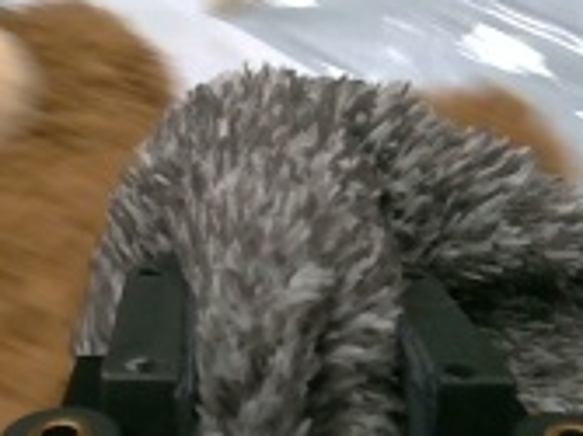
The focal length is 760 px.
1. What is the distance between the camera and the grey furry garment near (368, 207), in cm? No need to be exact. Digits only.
10
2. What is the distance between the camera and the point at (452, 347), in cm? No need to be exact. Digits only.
8
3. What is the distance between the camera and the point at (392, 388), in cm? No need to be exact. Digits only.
8
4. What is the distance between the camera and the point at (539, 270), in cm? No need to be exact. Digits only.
11
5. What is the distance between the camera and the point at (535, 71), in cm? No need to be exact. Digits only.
36
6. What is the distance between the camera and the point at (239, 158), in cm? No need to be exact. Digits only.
10
